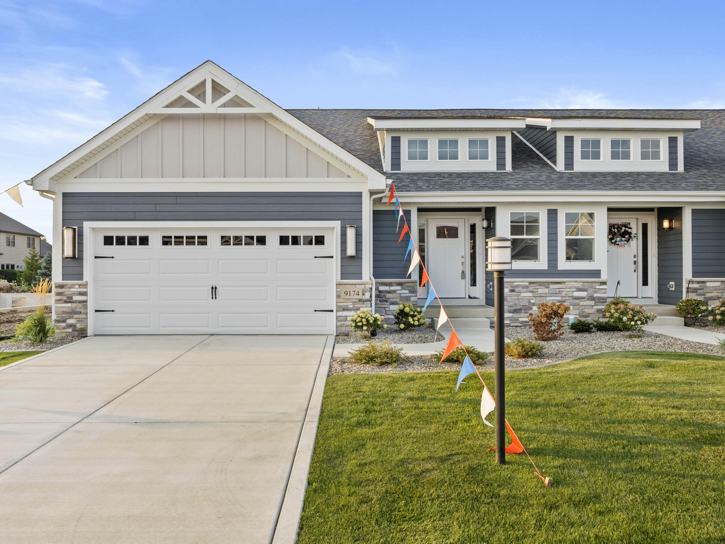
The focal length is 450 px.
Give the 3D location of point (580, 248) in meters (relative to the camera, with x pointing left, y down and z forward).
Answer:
(-4.92, -0.54, 10.19)

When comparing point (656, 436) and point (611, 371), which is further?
point (611, 371)

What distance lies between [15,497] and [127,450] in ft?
2.51

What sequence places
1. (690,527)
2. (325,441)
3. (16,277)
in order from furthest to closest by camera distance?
(16,277), (325,441), (690,527)

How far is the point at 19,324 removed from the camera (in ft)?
25.9

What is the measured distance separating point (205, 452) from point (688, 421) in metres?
4.08

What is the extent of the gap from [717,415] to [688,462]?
1284 mm

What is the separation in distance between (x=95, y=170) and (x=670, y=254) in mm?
12733

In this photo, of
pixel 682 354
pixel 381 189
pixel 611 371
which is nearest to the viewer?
pixel 611 371

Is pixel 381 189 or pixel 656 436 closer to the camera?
pixel 656 436

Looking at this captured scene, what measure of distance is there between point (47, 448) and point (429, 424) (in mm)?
3118

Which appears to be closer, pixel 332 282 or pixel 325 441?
pixel 325 441

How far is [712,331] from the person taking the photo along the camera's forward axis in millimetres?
9113

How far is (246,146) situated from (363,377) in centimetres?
519

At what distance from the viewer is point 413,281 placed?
9.92 m

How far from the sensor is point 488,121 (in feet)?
34.4

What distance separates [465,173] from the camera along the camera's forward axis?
10781mm

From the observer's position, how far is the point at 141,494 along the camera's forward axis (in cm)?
285

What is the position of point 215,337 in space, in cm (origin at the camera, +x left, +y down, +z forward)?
(270, 121, 823)

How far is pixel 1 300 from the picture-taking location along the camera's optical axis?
50.5 feet

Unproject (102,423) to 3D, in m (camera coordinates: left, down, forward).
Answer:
(2.38, 1.39, 4.11)

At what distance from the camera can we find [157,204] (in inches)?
335

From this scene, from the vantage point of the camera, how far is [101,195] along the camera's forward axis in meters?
8.48
